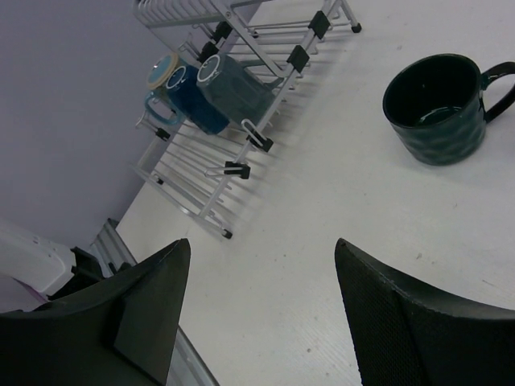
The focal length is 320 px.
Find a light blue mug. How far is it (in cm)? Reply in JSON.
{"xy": [161, 72], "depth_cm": 56.7}
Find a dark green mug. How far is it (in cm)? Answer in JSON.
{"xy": [438, 108], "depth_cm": 37.0}
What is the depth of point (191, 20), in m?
0.457
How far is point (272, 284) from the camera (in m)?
0.425
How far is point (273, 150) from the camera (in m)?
0.538
